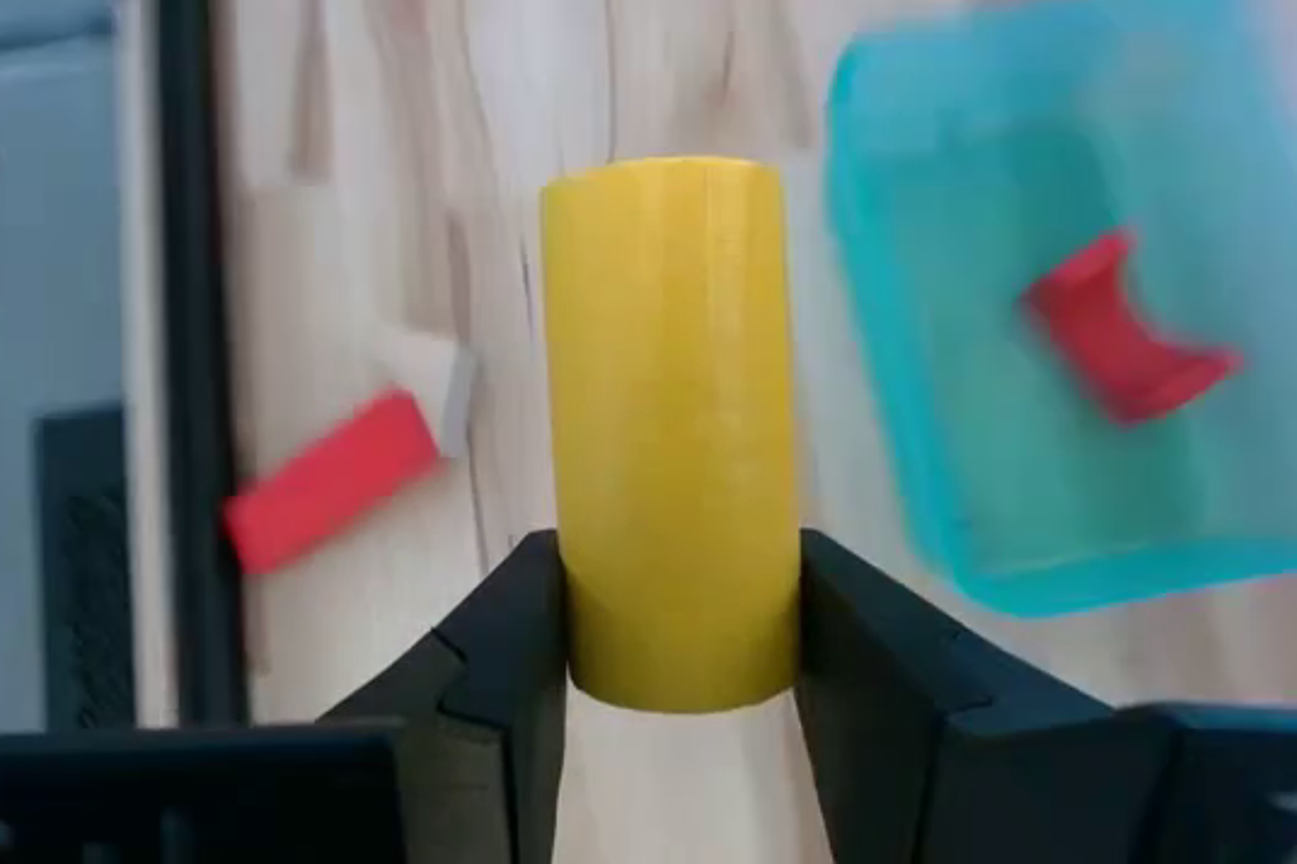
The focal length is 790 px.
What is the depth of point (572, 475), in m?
0.089
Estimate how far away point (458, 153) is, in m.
0.329
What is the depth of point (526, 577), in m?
0.091
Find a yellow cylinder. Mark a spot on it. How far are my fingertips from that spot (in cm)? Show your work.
Where the fingertips would meet: pixel (666, 574), depth: about 11.0 cm
Yellow cylinder: pixel (664, 226), depth: about 8.2 cm
Ahead = object depth - fingertip depth = 8.2 - 11.0 = -2.8 cm
Right of the fingertips: about -0.3 cm
Down from the fingertips: about -4.1 cm
Straight-line distance = sqrt(ahead^2 + right^2 + down^2) = sqrt((-2.8)^2 + (-0.3)^2 + (-4.1)^2) = 5.0 cm
